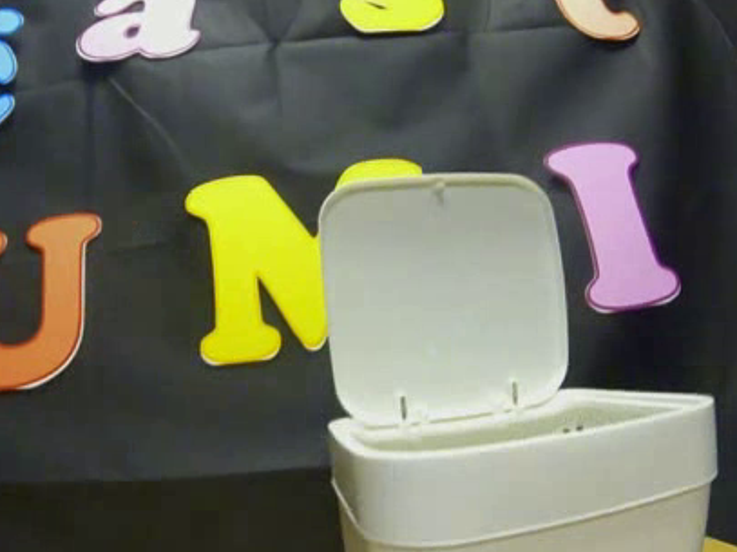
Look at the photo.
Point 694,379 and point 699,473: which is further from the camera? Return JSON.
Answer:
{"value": "point 694,379"}
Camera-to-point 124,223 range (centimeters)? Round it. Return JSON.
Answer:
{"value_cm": 77}
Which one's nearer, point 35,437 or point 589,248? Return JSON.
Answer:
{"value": "point 35,437"}
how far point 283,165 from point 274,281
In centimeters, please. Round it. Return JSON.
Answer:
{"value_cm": 20}
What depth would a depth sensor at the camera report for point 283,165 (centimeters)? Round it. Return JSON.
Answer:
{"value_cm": 82}
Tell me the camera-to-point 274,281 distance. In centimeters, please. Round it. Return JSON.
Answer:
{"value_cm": 77}
